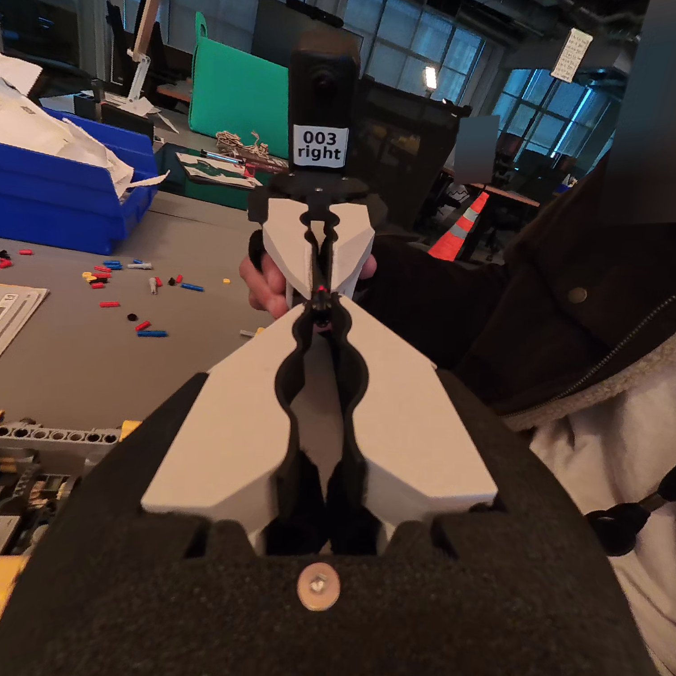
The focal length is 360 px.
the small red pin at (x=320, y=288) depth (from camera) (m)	0.155
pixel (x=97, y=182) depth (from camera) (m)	0.356
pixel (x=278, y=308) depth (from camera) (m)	0.240
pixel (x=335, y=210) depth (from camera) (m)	0.221
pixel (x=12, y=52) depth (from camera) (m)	3.899
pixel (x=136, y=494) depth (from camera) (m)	0.064
